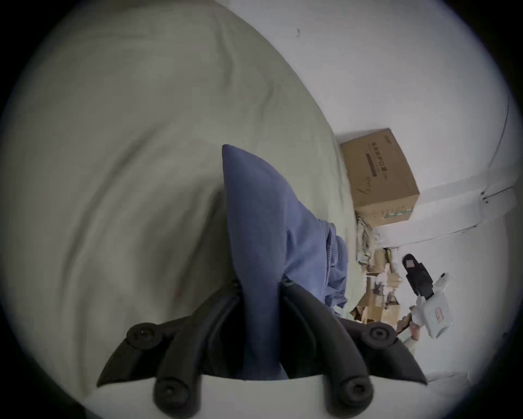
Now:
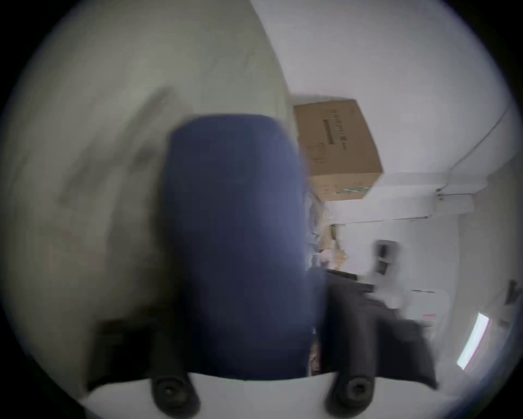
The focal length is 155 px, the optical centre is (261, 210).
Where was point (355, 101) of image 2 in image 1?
[389, 129]
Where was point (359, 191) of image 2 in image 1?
[404, 214]
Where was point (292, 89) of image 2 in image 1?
[335, 129]
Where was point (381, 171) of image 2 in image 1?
[418, 192]
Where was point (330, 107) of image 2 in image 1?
[370, 141]
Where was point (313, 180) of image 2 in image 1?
[362, 209]
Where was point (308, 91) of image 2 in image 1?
[349, 130]
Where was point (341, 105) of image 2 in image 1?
[378, 137]
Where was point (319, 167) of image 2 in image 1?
[366, 198]
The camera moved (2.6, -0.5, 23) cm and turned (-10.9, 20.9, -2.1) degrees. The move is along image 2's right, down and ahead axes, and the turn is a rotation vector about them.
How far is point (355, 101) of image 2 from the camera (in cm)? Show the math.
Same point in image 1: (389, 129)
Lens distortion: too large to triangulate
Depth ≈ 81.2 cm
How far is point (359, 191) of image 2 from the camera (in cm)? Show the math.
Same point in image 1: (404, 214)
Lens distortion: too large to triangulate
Depth ≈ 97.2 cm
